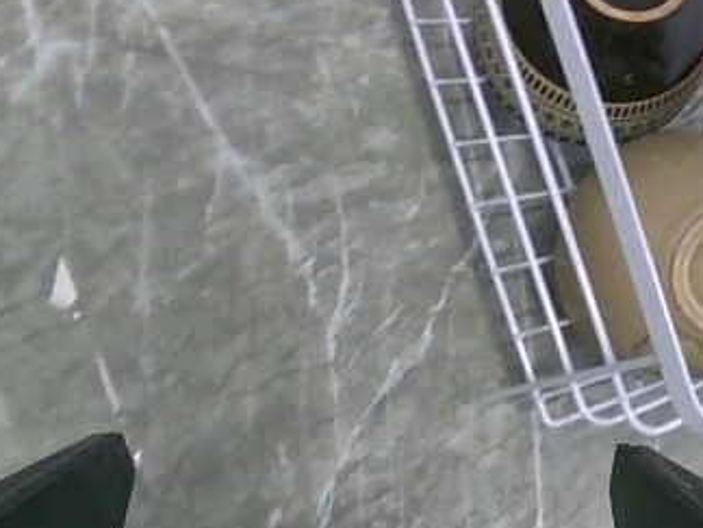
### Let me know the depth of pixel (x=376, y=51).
0.41 meters

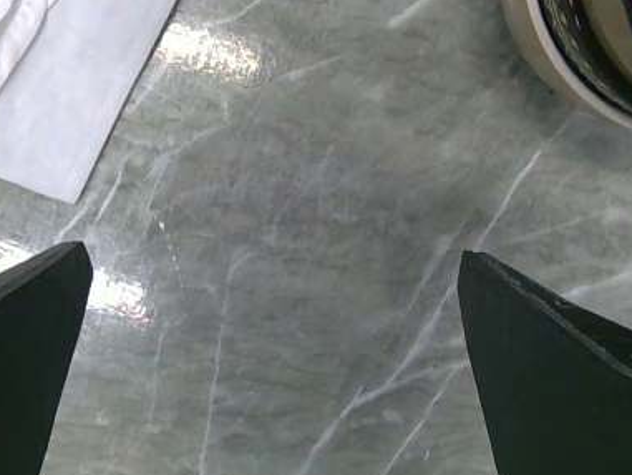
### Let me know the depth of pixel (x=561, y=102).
0.26 meters

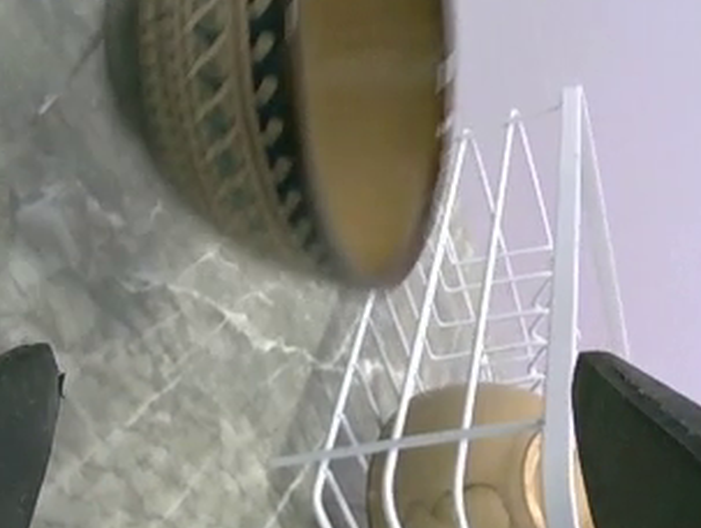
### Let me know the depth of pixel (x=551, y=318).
0.35 meters

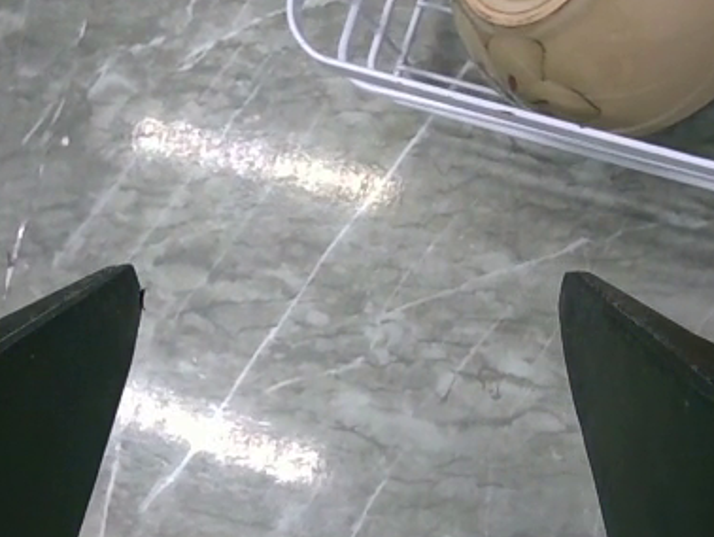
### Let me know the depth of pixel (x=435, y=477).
0.31 meters

